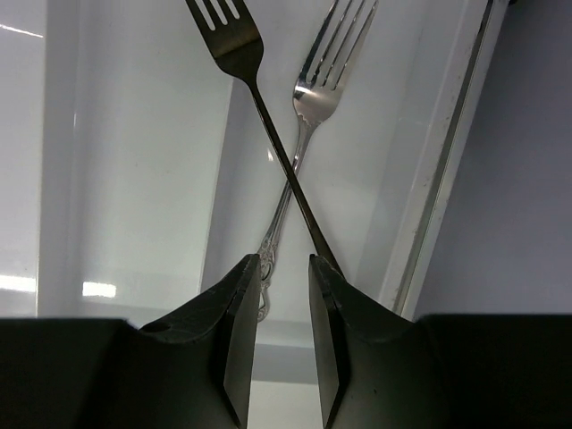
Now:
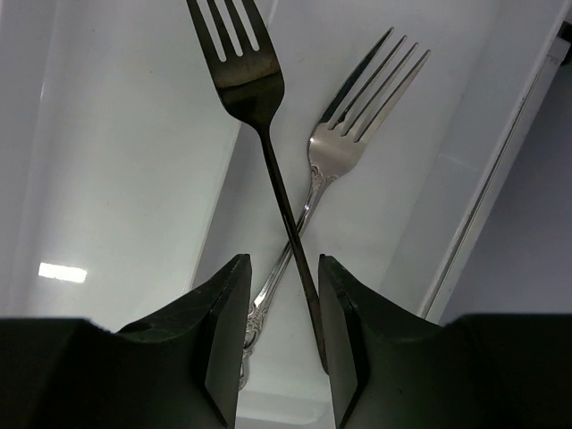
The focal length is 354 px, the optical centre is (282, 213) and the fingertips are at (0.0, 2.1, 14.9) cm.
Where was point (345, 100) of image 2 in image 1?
[319, 50]
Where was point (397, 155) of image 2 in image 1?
[371, 96]
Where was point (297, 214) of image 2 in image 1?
[291, 157]
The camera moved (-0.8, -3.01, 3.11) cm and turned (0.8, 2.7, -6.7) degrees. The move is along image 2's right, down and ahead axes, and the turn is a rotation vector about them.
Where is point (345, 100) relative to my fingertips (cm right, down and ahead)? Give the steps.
In image 1: (319, 50)
Lens distortion: small
With the camera's turn undone = (319, 50) rotated by (-0.8, -2.7, 6.7) degrees = (320, 61)
Parallax in y = 61 - 100 = -39 px
Pixels from centre = 61 - 213 = -152 px
Depth = (focal length * move down - pixels from centre * move ahead) / parallax = (354 * (-3.01) - (-152) * 3.11) / (-39) = (-1065.54 - (-472.72)) / (-39) = -592.82 / (-39) = 15.2 cm
Right of the camera = (x - centre x) * depth / focal length = (345 - 282) * 15.2 / 354 = 2.7 cm
Down from the camera = (y - centre y) * depth / focal length = (100 - 213) * 15.2 / 354 = -4.9 cm
Offset = (right, down, depth) - fingertips = (2.7, -4.9, 15.2) - (0.0, 2.1, 14.9) = (2.7, -7.0, 0.3) cm
If I closed now, would that point be between the fingertips? no
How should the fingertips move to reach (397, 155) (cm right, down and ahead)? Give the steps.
In image 1: (371, 96)
Lens distortion: small
With the camera's turn undone = (371, 96) rotated by (-0.8, -2.7, 6.7) degrees = (366, 113)
Parallax in y = 113 - 155 = -42 px
Pixels from centre = 113 - 213 = -100 px
Depth = (focal length * move down - pixels from centre * move ahead) / parallax = (354 * (-3.01) - (-100) * 3.11) / (-42) = (-1065.54 - (-311)) / (-42) = -754.54 / (-42) = 18.0 cm
Right of the camera = (x - centre x) * depth / focal length = (397 - 282) * 18.0 / 354 = 5.8 cm
Down from the camera = (y - centre y) * depth / focal length = (155 - 213) * 18.0 / 354 = -2.9 cm
Offset = (right, down, depth) - fingertips = (5.8, -2.9, 18.0) - (0.0, 2.1, 14.9) = (5.8, -5.0, 3.1) cm
If I closed now, would that point be between the fingertips? no
